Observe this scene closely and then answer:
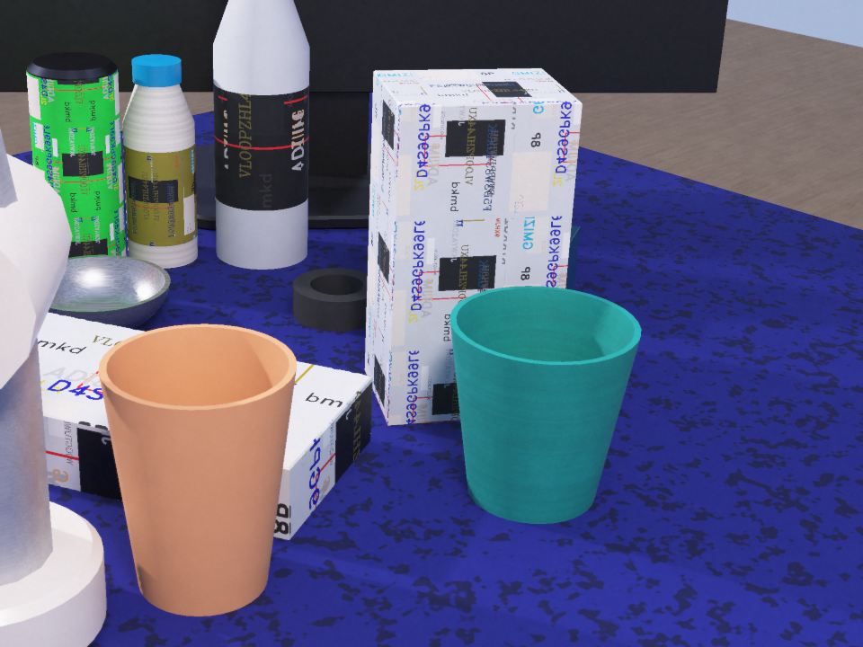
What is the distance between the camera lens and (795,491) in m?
0.699

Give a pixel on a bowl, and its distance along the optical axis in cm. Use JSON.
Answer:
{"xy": [111, 289], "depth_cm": 86.4}

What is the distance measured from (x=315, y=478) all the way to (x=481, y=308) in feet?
0.366

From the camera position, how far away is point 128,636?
1.876 ft

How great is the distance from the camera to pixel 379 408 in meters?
0.759

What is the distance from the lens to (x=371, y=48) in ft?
3.384

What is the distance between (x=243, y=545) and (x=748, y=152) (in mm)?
3588

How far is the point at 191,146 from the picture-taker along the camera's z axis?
0.903 m

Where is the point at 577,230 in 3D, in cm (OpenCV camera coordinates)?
(9.1, -5.8, 89.8)

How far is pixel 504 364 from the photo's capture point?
62.0 centimetres

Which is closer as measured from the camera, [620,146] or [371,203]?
[371,203]

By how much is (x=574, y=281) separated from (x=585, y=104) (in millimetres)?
3523

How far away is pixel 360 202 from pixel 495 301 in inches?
13.95

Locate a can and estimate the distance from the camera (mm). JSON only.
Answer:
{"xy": [80, 145], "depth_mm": 855}

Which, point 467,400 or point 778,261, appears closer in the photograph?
point 467,400

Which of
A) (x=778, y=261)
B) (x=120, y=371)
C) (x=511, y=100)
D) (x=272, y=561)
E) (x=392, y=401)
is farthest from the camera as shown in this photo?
(x=778, y=261)

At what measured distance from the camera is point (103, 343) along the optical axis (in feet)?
2.394

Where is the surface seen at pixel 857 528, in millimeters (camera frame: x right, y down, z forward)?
(198, 96, 671)

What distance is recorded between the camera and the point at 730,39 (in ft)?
17.312
